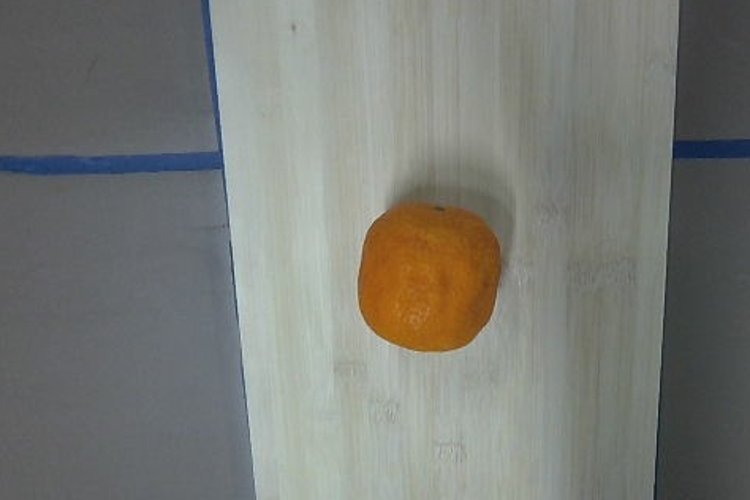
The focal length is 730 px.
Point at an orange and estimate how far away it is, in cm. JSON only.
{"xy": [432, 277], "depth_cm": 34.3}
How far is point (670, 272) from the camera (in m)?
0.415
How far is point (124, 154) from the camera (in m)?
0.403
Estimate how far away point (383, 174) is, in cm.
39.6
